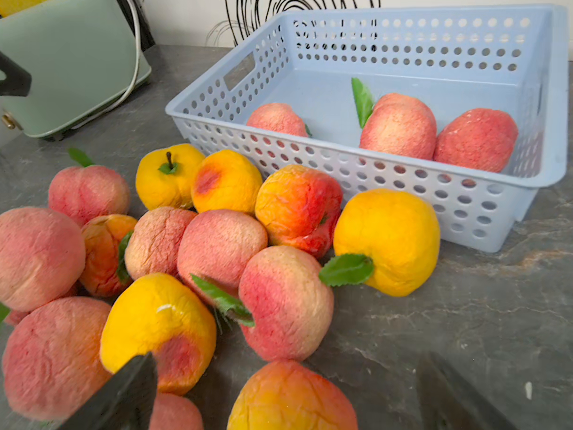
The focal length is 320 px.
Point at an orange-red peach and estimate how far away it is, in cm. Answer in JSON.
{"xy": [292, 421], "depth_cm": 14.4}
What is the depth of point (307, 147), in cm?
26.2
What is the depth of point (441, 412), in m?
0.082
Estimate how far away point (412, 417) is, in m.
0.188
